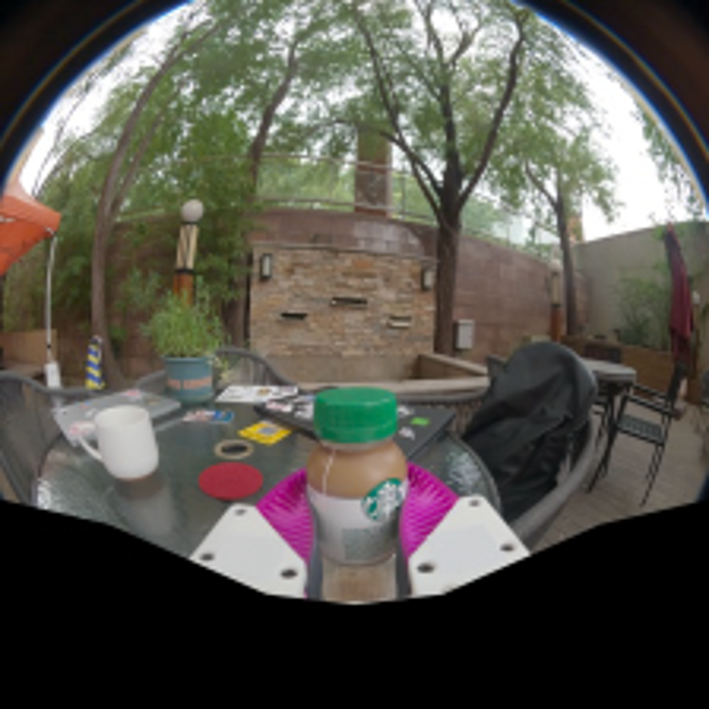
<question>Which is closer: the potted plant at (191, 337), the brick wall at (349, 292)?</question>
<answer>the potted plant</answer>
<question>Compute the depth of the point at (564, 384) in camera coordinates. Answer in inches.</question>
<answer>roughly 17.6 in</answer>
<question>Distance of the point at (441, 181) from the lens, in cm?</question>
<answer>roughly 351.0 cm</answer>
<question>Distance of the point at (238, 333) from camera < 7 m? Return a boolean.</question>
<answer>true</answer>
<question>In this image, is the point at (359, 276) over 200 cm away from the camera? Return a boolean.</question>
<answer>true</answer>
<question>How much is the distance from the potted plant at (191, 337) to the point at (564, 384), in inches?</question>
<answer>roughly 32.4 in</answer>
